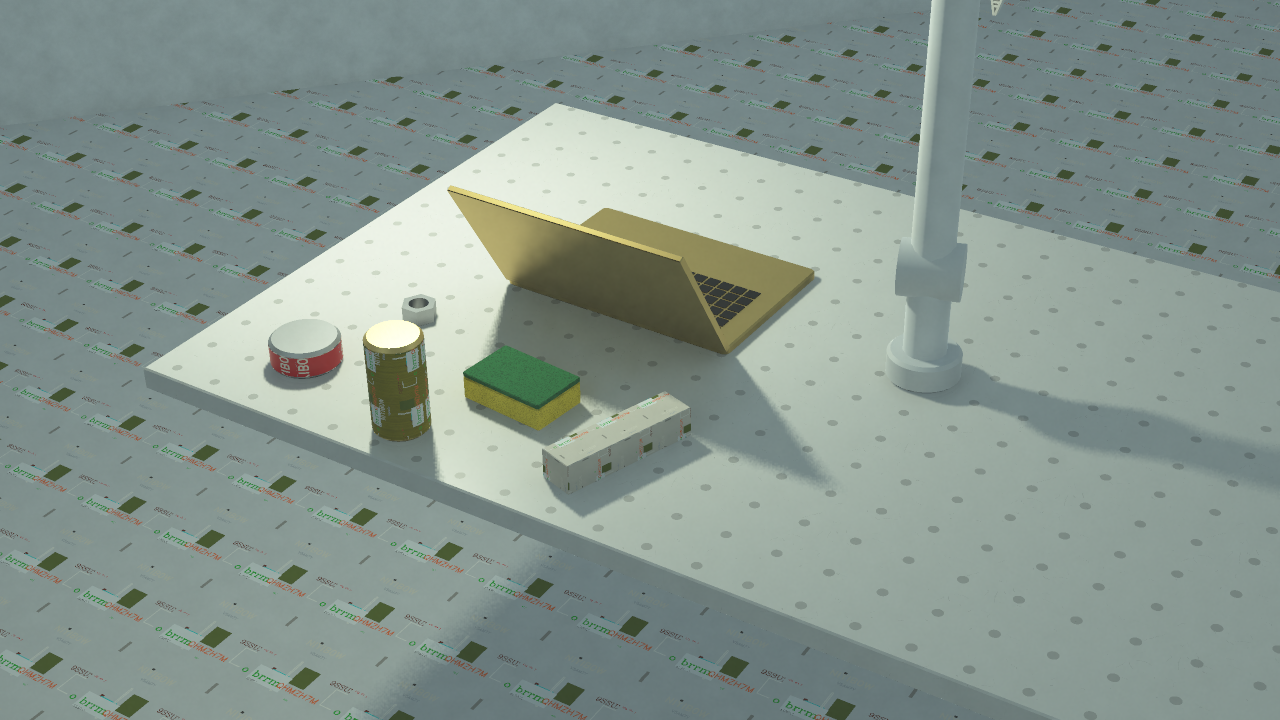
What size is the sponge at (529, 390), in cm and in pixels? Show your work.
Physical span ~ 12.4 cm
Endpoints: (472, 366), (570, 408)
Span in the image = sqrt((570 - 472)**2 + (408 - 366)**2) = 107 px
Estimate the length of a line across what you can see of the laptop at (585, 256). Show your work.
Physical span ~ 38.5 cm
Endpoints: (468, 221), (774, 313)
Span in the image = sqrt((774 - 468)**2 + (313 - 221)**2) = 320 px
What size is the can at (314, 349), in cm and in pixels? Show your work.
Physical span ~ 8.4 cm
Endpoints: (269, 349), (342, 349)
Span in the image = 342 - 269 = 73 px
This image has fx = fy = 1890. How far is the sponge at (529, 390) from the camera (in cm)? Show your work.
Distance from the camera = focal length * physical span / span in the image = 1890 * 12.4 / 107 = 219.0 cm
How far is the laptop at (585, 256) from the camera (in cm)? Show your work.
Distance from the camera = focal length * physical span / span in the image = 1890 * 38.5 / 320 = 227.4 cm
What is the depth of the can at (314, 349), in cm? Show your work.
Distance from the camera = focal length * physical span / span in the image = 1890 * 8.4 / 73 = 217.5 cm
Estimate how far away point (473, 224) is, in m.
2.262
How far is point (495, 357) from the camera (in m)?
2.165
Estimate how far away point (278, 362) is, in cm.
219.1
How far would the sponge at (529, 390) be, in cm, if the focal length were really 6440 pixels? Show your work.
Distance from the camera = focal length * physical span / span in the image = 6440 * 12.4 / 107 = 746.3 cm
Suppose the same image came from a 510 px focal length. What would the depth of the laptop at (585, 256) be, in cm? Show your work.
Distance from the camera = focal length * physical span / span in the image = 510 * 38.5 / 320 = 61.4 cm
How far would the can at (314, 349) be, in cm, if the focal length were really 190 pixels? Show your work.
Distance from the camera = focal length * physical span / span in the image = 190 * 8.4 / 73 = 21.9 cm
